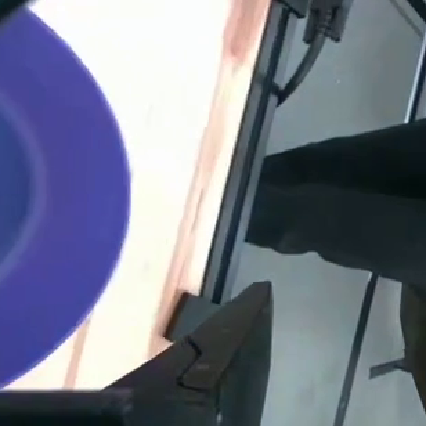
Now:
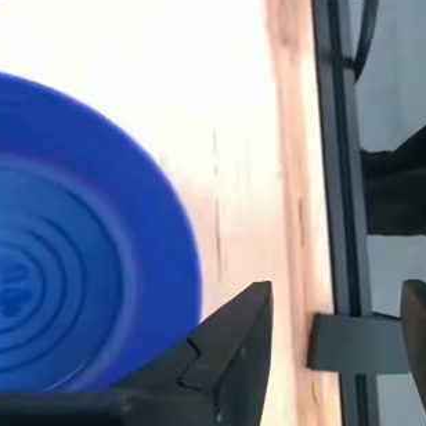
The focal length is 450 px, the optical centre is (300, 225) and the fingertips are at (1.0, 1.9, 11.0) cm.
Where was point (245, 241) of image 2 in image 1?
[147, 212]
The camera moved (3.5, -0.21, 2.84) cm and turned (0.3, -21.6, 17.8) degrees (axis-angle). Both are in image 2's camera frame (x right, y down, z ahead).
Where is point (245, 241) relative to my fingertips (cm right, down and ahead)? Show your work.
In image 1: (147, 212)
Lens distortion: small
With the camera's turn undone = (147, 212) rotated by (-0.3, 21.6, -17.8) degrees = (323, 234)
Disparity in x = 323 - 245 = 78 px
Pixels from centre = 323 - 300 = 23 px
Depth = (focal length · move right - pixels from centre · move ahead) / disparity = (450 · 3.5 - 23 · 2.84) / 78 = (1575 - 65.32) / 78 = 1509.68 / 78 = 19.4 cm
Right of the camera = (x - centre x) · depth / focal length = (245 - 300) · 19.4 / 450 = -2.4 cm
Down from the camera = (y - centre y) · depth / focal length = (241 - 225) · 19.4 / 450 = 0.7 cm
From the fingertips = (right, down, depth) - fingertips = (-2.4, 0.7, 19.4) - (1.0, 1.9, 11.0) = (-3.4, -1.2, 8.4) cm
Is that point where the fingertips would close? no
